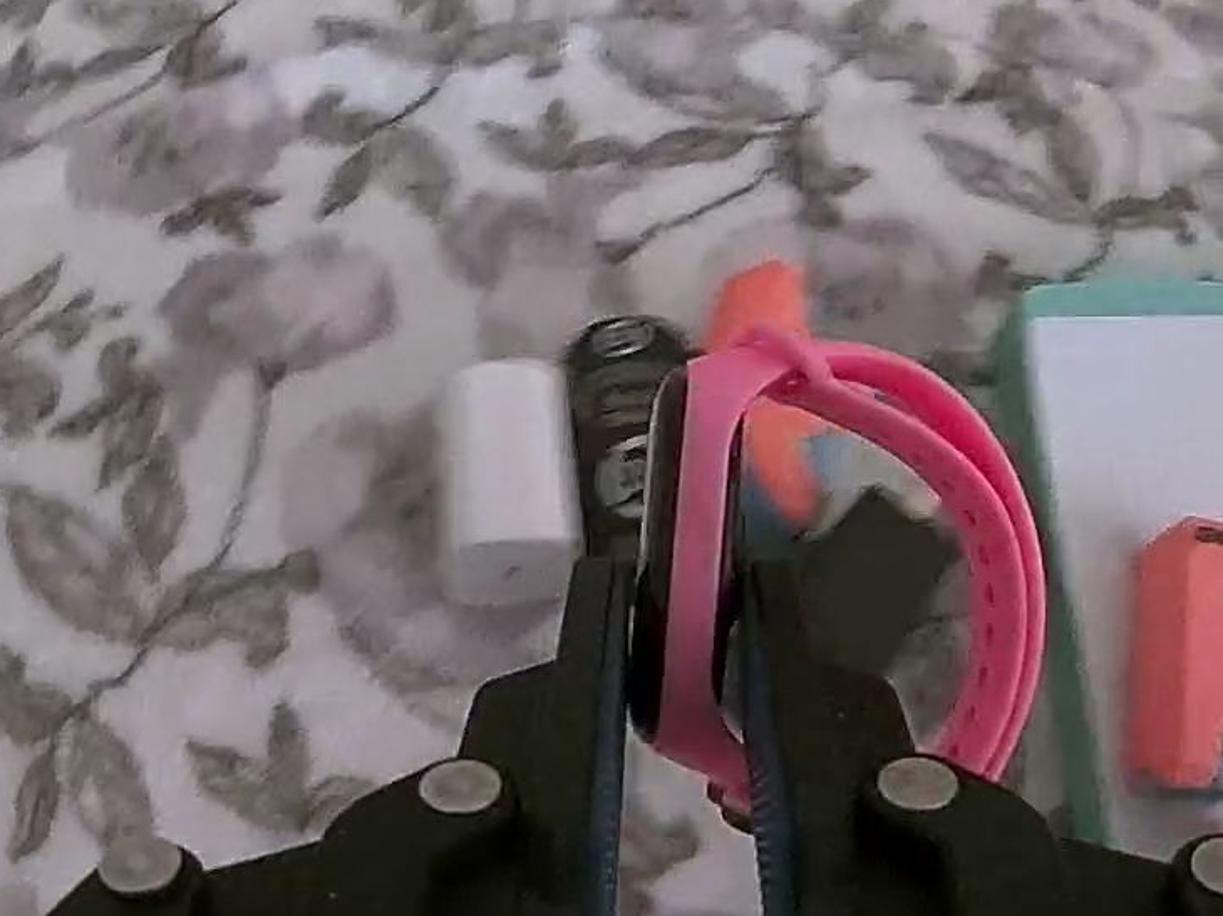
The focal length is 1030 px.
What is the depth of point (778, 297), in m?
0.247
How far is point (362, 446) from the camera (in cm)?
25.0
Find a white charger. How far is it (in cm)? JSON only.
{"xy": [510, 494], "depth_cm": 20.5}
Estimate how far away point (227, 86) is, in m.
0.298
